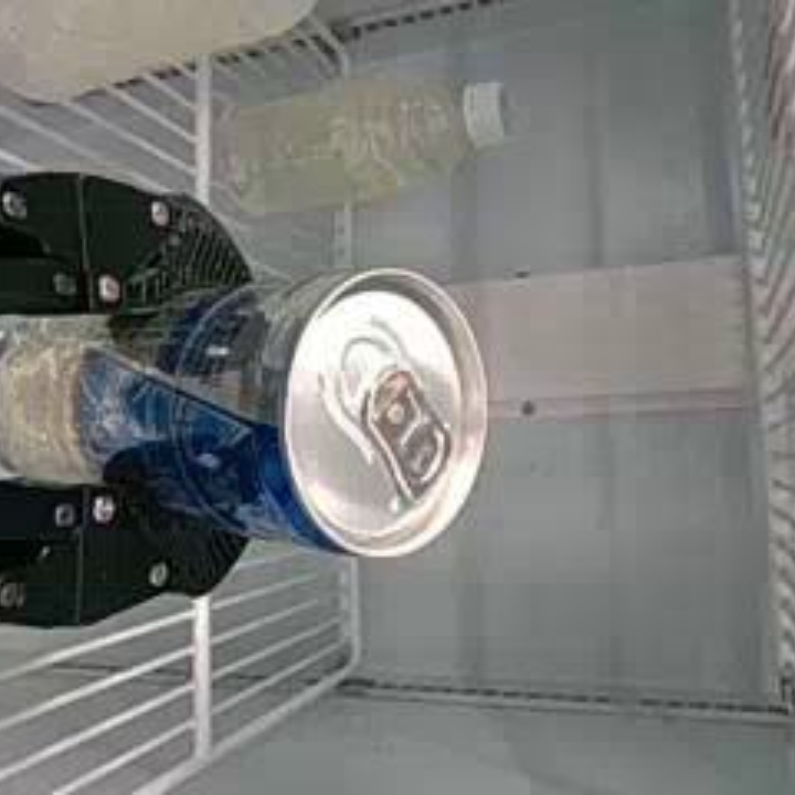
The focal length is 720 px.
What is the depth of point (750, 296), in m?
0.441
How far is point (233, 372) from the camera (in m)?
0.128
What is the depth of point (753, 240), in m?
0.435
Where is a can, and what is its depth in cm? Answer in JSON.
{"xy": [286, 405], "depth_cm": 11.9}
